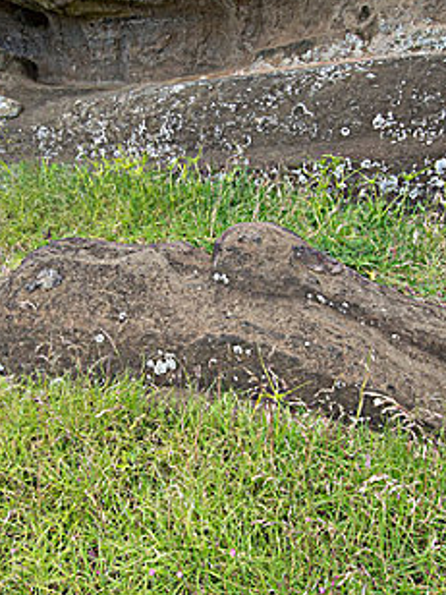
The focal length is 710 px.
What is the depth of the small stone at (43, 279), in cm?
247.7
